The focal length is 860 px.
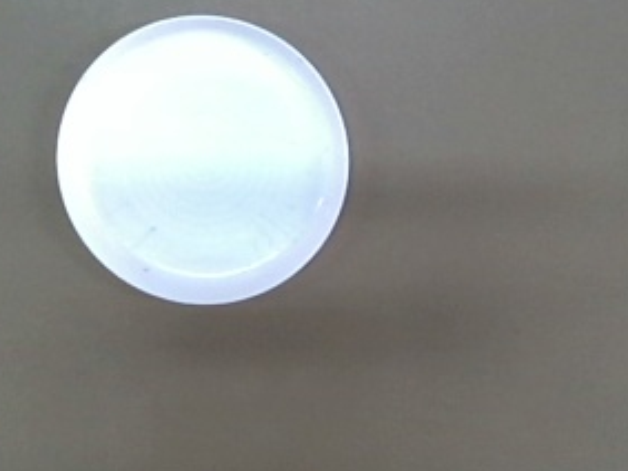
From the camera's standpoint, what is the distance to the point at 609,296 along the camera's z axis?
0.59m

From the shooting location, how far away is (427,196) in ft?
1.88

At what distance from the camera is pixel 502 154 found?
568 mm

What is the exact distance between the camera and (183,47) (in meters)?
0.54

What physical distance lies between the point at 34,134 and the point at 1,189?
44mm

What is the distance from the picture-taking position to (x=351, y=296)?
1.919 ft

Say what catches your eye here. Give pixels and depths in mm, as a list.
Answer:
- small pale pink plate [203,158]: 555 mm

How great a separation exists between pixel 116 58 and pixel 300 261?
0.17 meters

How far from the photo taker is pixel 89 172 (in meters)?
0.55

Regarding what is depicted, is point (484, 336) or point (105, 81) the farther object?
point (484, 336)

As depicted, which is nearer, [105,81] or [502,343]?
[105,81]

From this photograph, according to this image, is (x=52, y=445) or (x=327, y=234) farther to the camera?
(x=52, y=445)

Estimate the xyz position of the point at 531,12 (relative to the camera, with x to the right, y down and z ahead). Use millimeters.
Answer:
(139, -143, 549)

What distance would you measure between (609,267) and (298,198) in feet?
0.71

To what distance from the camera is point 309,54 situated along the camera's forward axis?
1.802ft

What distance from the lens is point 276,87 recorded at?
1.789 ft

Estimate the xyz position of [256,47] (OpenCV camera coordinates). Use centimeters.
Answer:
(-3.6, -11.8, 53.6)

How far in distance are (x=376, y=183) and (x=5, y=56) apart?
0.832ft
